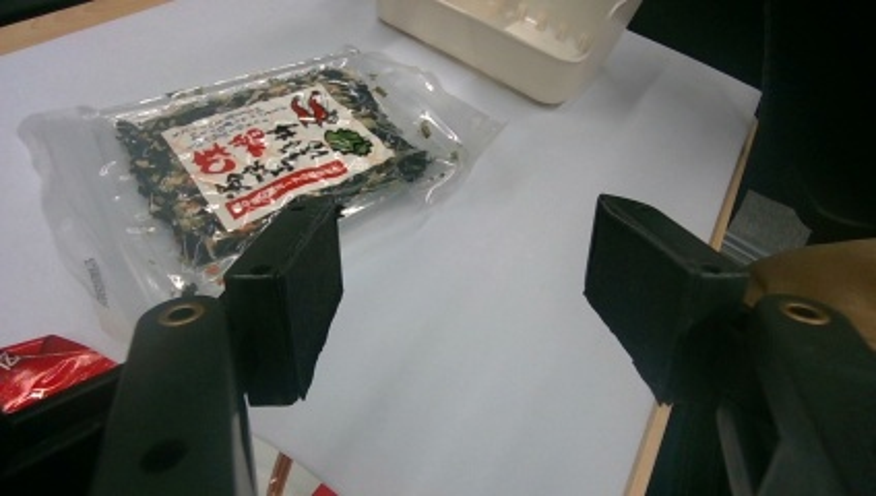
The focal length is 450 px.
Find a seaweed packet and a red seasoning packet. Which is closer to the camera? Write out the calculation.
Seaweed packet: at (339, 127), depth ≈ 32.2 cm
Red seasoning packet: at (46, 364), depth ≈ 20.3 cm
Comparison: 20.3 < 32.2
Closer: red seasoning packet
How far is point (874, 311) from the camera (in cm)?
27.8
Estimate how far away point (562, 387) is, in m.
0.248
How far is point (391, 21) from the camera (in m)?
0.434
